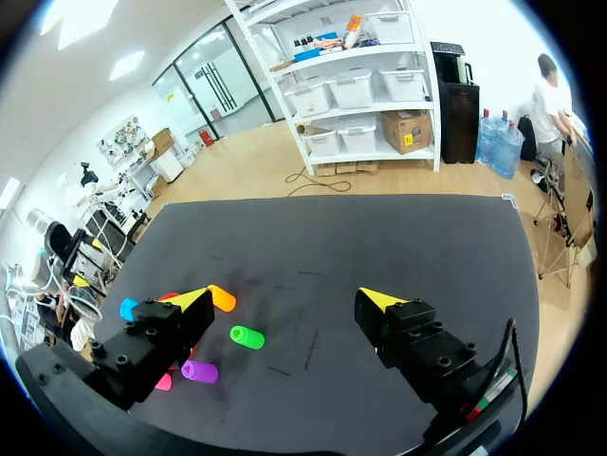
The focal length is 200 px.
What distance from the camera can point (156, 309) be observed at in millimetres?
64

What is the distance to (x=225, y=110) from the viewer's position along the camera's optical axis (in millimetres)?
3687

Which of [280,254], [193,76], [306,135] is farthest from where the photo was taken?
[193,76]

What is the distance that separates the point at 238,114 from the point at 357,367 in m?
4.389

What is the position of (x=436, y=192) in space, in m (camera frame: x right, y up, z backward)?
(0.988, 0.203, -1.100)

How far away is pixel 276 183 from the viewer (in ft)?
6.097

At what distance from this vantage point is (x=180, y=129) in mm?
4146

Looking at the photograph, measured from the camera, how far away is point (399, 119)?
108.6cm

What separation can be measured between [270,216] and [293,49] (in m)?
1.911

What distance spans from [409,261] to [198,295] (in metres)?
0.280

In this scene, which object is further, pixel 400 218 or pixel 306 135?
pixel 306 135

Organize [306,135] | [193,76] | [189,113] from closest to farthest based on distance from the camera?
[306,135] → [193,76] → [189,113]

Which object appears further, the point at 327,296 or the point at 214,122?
the point at 214,122

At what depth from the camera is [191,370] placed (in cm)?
20.2

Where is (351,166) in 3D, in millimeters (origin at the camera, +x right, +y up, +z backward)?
(474, 442, -1511)

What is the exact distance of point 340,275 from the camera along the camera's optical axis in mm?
292

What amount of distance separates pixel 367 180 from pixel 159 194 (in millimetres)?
3793

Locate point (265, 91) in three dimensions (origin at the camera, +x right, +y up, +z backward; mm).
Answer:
(-496, 2418, -3135)

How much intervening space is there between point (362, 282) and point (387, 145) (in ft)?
4.755

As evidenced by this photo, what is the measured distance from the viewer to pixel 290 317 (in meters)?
0.275

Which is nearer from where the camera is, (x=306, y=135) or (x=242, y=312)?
(x=242, y=312)

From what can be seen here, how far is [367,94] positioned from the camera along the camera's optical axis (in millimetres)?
1003

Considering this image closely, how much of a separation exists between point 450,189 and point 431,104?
1.937ft
